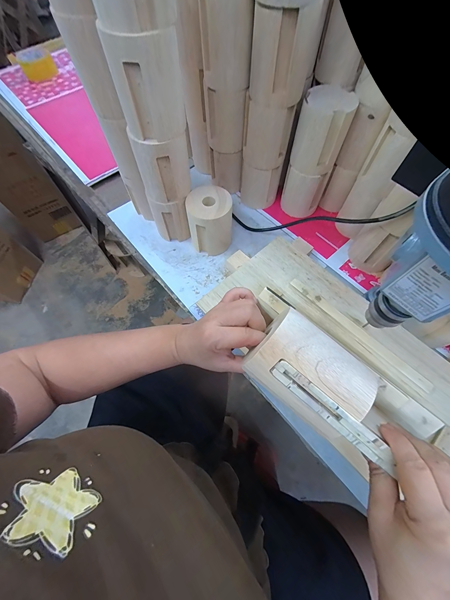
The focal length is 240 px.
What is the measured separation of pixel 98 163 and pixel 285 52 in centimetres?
60.9

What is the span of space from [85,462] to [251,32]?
51.7 centimetres

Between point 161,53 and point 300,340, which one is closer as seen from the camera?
point 300,340

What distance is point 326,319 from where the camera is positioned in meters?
0.391

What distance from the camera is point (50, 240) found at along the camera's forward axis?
56.38 inches

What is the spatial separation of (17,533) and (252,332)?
200mm

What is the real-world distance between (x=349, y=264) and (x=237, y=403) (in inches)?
28.10

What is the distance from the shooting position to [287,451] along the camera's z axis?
92.8cm

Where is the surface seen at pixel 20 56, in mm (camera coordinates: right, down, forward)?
(-729, -867, 870)

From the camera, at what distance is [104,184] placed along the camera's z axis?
1.959ft

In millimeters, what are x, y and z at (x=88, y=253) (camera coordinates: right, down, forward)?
(-756, -255, 1352)

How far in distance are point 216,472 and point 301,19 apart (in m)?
0.566

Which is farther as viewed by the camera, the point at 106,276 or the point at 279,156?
the point at 106,276

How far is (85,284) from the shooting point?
1262 mm

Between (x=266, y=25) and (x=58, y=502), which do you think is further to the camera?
(x=266, y=25)

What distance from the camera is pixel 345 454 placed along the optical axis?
1.030 feet

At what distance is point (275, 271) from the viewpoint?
17.17 inches

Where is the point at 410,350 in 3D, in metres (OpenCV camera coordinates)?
(0.279, 0.076, 0.366)

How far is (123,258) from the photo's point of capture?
4.342ft

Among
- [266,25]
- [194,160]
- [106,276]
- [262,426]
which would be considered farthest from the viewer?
[106,276]

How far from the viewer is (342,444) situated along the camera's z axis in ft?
1.058

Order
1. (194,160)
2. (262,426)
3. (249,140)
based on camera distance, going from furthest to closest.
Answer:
(262,426)
(194,160)
(249,140)

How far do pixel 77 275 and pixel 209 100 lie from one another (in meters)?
1.175
